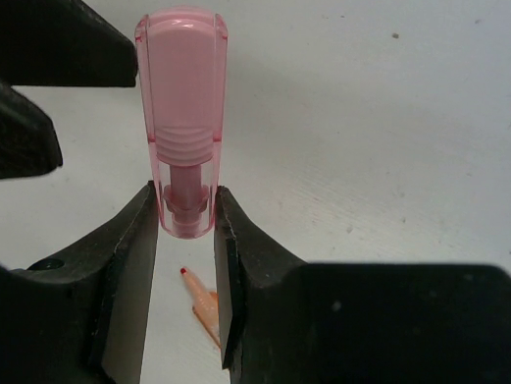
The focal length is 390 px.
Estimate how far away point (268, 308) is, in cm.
4.8
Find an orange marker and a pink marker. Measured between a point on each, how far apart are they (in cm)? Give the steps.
Orange marker: pixel (206, 301), depth ≈ 35.2 cm
Pink marker: pixel (179, 40), depth ≈ 10.8 cm
Difference across the image ≈ 16.7 cm
Depth difference = 35.2 - 10.8 = 24.4 cm
Straight-line distance = √(difference across the image² + depth difference²) = √(16.7² + 24.4²) = 29.6 cm
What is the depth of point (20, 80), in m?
0.135
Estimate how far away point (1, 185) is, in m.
0.451
